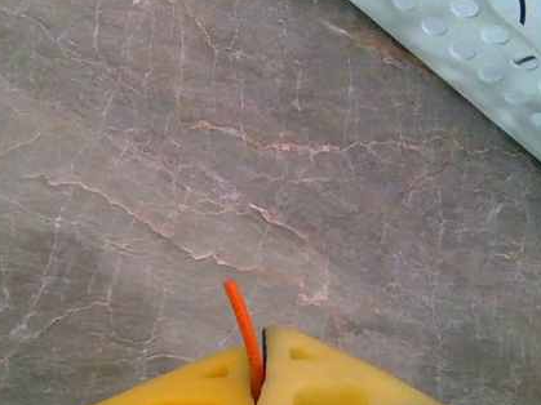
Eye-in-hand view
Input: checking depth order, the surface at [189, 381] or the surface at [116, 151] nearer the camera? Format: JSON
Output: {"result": "surface at [189, 381]"}
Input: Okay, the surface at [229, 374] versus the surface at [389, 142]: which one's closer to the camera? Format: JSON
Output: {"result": "surface at [229, 374]"}
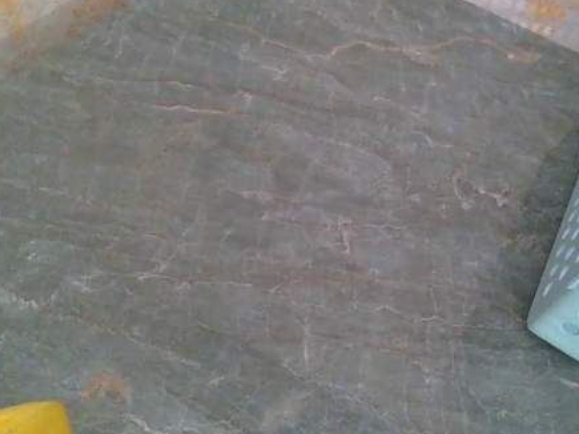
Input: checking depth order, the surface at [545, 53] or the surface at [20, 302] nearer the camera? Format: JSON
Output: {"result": "surface at [20, 302]"}
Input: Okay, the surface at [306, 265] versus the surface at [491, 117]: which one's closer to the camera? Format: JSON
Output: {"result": "surface at [306, 265]"}
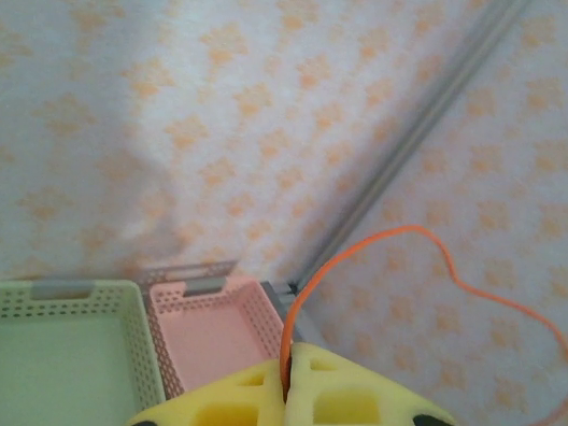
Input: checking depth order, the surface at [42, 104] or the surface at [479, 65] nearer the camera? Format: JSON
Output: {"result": "surface at [42, 104]"}
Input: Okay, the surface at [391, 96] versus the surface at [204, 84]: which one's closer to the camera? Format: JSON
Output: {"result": "surface at [204, 84]"}
